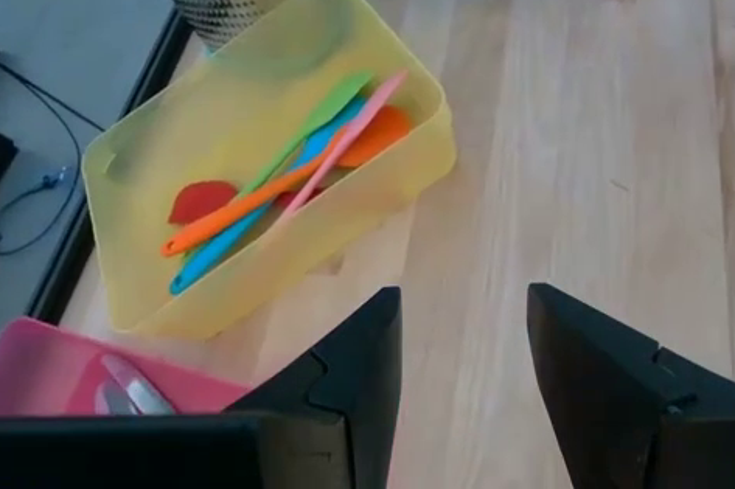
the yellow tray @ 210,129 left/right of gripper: left
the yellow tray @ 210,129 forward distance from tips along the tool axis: 13.2 inches
